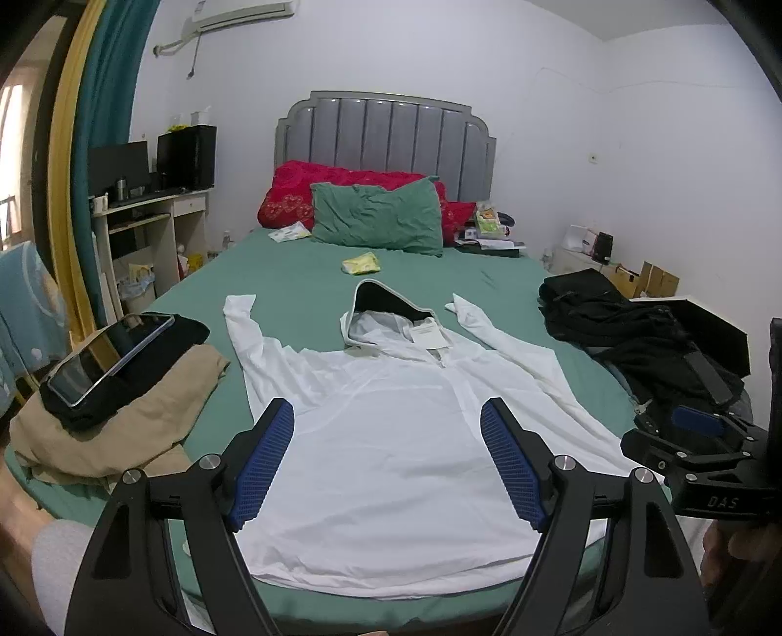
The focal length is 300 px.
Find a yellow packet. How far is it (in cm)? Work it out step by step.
Location: (365, 263)
Endpoints: (343, 270), (378, 260)
Apparent size = √((378 − 343)² + (270 − 260)²) = 36 px
Physical size ≈ 12.0 cm
Distance = focal length × physical size ÷ apparent size = 300 × 12.0 ÷ 36 = 100.0 cm
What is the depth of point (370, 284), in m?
0.61
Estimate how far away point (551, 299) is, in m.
0.79
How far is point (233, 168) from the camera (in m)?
1.64
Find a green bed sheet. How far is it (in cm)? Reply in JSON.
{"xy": [302, 290], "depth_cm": 79.9}
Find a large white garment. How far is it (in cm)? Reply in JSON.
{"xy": [386, 500], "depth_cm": 28.2}
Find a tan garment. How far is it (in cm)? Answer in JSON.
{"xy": [145, 433], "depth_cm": 25.4}
